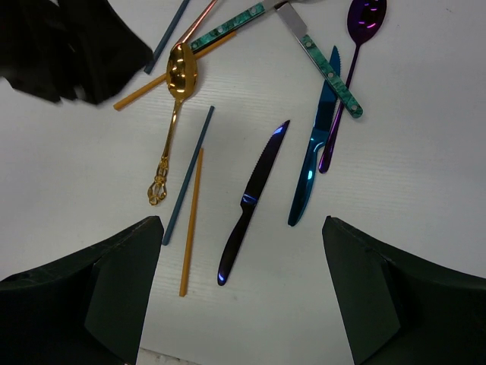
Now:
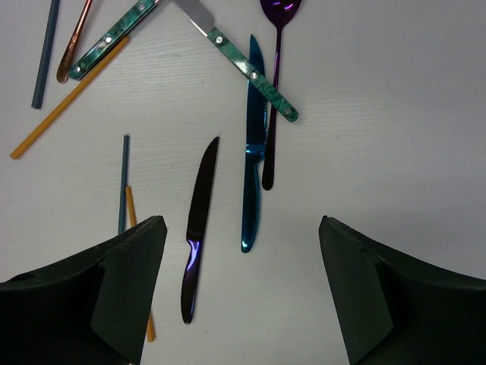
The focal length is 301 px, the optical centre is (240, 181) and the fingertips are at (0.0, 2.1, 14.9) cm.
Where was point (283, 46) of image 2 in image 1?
[359, 58]
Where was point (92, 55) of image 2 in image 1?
[204, 39]
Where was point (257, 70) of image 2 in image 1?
[334, 71]
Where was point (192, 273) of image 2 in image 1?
[237, 236]
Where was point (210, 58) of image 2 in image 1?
[297, 58]
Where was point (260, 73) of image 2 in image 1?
[336, 74]
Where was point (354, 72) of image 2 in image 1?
[415, 87]
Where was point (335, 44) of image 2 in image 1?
[402, 63]
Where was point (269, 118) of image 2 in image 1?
[336, 112]
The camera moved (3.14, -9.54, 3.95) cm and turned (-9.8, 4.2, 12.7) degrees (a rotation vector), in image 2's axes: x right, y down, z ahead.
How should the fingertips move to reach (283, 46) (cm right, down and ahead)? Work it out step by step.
Match in image 1: (359, 58)
Lens distortion: small
Without the rotation = (359, 58) rotated by (9.8, -4.2, -12.7) degrees = (307, -26)
Disparity in y = -26 − 46 = -72 px
Pixels from centre = -26 − 181 = -207 px
Depth = (focal length × move down − pixels from centre × move ahead) ÷ disparity = (301 × (-9.54) − (-207) × 3.95) ÷ (-72) = (-2871.54 − (-817.65)) ÷ (-72) = -2053.89 ÷ (-72) = 28.5 cm
Right of the camera ≈ 4.2 cm
Down from the camera ≈ -12.9 cm
Offset = (right, down, depth) − fingertips = (4.2, -12.9, 28.5) − (0.0, 2.1, 14.9) = (4.2, -15.0, 13.6) cm
Would the fingertips close on that exact spot? no
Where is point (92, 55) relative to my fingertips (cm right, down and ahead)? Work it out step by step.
Match in image 1: (204, 39)
Lens distortion: small
Without the rotation = (204, 39) rotated by (9.8, -4.2, -12.7) degrees = (136, -17)
Disparity in y = -17 − 55 = -72 px
Pixels from centre = -17 − 181 = -198 px
Depth = (focal length × move down − pixels from centre × move ahead) ÷ disparity = (301 × (-9.54) − (-198) × 3.95) ÷ (-72) = (-2871.54 − (-782.1)) ÷ (-72) = -2089.44 ÷ (-72) = 29.0 cm
Right of the camera ≈ -14.5 cm
Down from the camera ≈ -12.3 cm
Offset = (right, down, depth) − fingertips = (-14.5, -12.3, 29.0) − (0.0, 2.1, 14.9) = (-14.5, -14.4, 14.1) cm
Would the fingertips close on that exact spot? no
